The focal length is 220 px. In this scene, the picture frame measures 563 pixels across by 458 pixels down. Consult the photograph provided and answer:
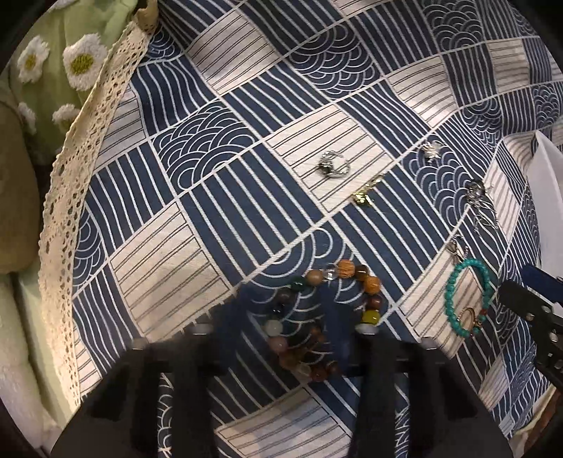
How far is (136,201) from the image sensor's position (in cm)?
13.8

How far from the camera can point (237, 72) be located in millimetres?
165

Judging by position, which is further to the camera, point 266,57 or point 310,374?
point 266,57

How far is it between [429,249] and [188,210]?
0.558 feet

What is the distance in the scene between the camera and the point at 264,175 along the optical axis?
142 millimetres

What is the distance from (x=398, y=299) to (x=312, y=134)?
0.433ft

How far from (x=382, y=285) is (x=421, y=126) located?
0.15 m

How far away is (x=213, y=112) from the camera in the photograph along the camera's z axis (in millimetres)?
160

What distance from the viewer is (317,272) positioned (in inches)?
4.78

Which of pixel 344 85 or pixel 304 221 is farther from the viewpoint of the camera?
pixel 344 85

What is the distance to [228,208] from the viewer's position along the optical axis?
136mm

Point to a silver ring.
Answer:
[333,165]

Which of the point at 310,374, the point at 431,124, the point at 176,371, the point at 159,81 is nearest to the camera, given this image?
the point at 176,371

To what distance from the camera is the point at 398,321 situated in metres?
0.12

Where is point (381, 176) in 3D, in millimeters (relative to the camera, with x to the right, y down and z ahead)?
(73, -42, 141)

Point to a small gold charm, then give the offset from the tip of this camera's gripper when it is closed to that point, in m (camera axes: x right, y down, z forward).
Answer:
[364, 197], offset (0.057, -0.060, 0.007)

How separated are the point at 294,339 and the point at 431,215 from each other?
13.0cm

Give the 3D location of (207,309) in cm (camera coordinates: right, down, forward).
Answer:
(-4.4, 4.5, 12.0)

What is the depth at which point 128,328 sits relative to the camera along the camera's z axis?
0.11 m
